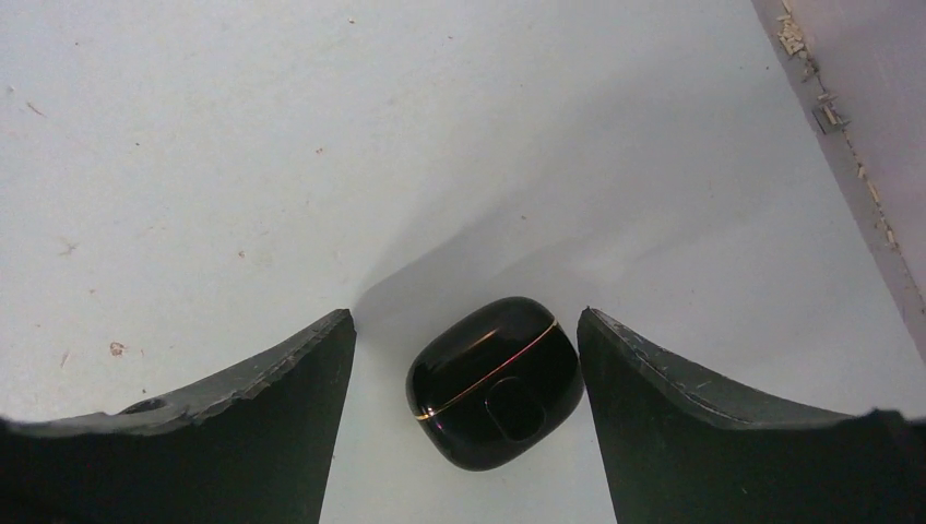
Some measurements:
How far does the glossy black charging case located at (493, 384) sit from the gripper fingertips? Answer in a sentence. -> The glossy black charging case located at (493, 384) lies roughly 25 millimeters from the fingertips.
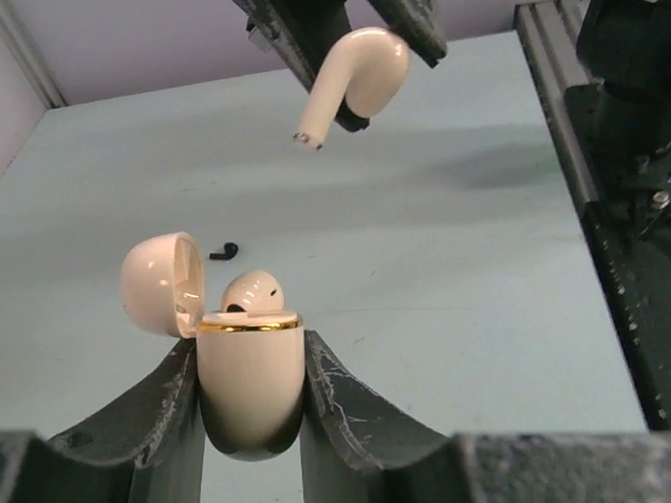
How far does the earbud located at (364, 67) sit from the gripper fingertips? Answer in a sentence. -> The earbud located at (364, 67) lies roughly 78 millimeters from the fingertips.
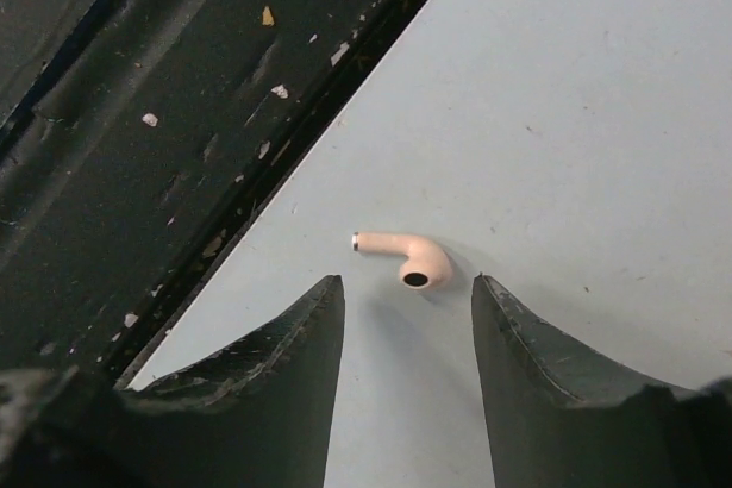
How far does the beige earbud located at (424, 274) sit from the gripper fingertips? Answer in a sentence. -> The beige earbud located at (424, 274) lies roughly 11 millimeters from the fingertips.
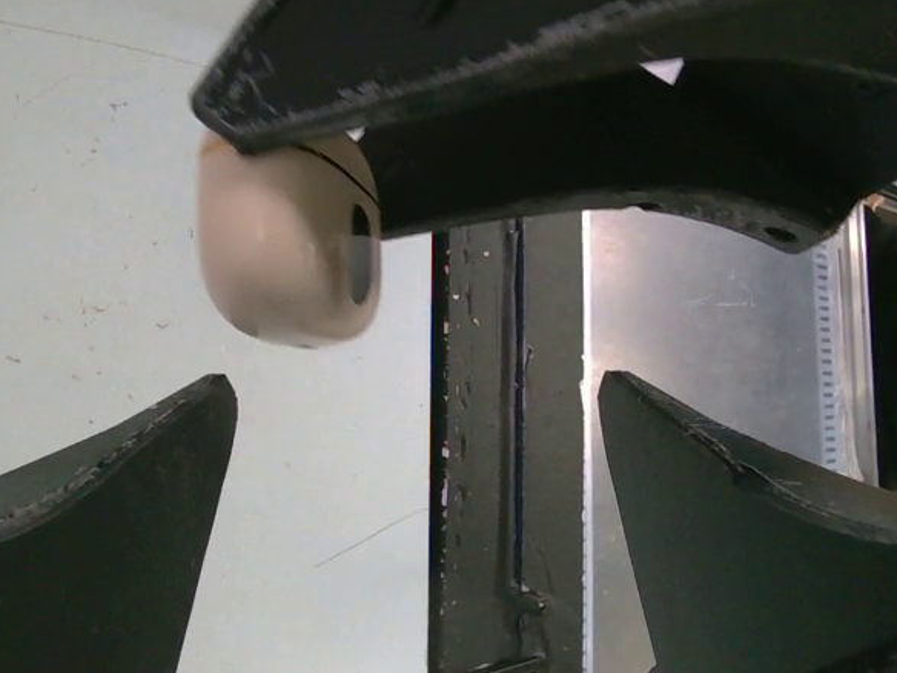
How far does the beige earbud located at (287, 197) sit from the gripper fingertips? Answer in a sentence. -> The beige earbud located at (287, 197) lies roughly 61 millimeters from the fingertips.
